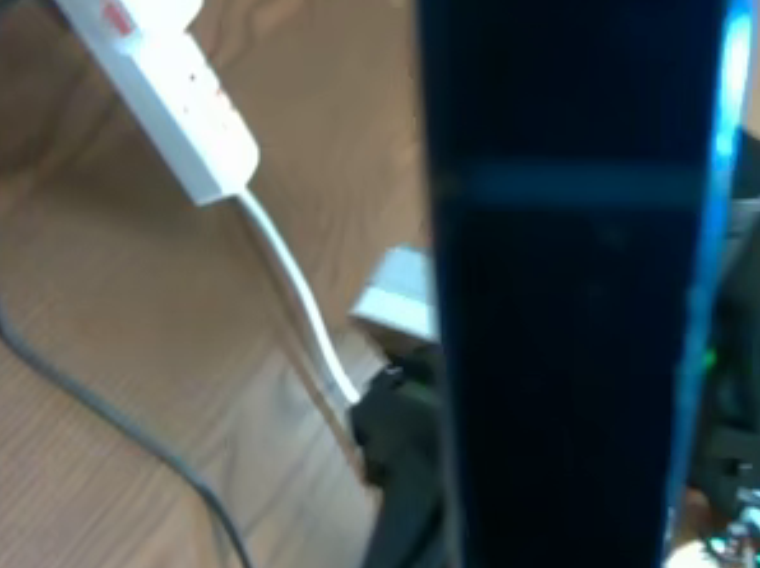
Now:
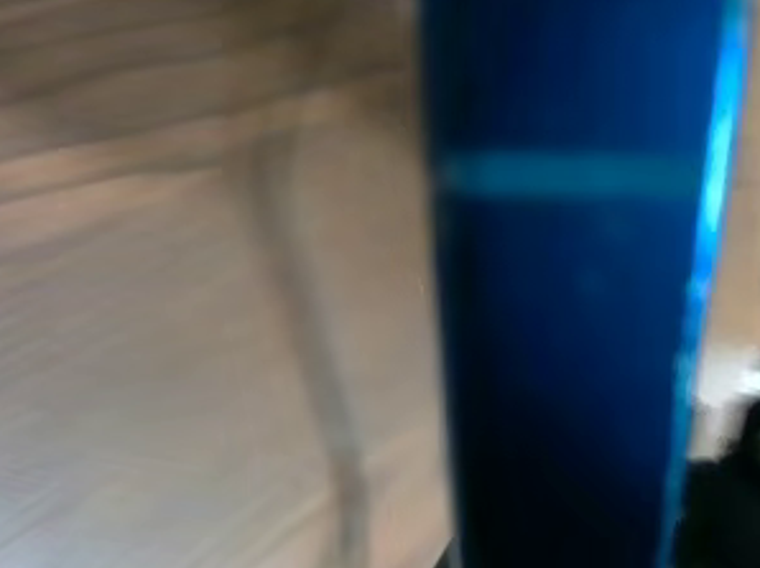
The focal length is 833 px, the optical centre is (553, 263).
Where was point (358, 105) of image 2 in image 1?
[22, 203]
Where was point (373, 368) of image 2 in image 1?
[124, 463]
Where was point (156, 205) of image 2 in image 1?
out of view
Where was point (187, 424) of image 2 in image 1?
out of view
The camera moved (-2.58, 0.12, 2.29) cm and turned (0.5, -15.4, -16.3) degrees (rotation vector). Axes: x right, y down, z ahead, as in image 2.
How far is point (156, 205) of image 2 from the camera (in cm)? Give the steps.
Same point in image 1: out of view, so can't triangulate
Estimated depth ~ 34.2 cm
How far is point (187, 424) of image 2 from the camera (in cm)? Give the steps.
Same point in image 1: out of view, so can't triangulate
Estimated depth ~ 35.3 cm
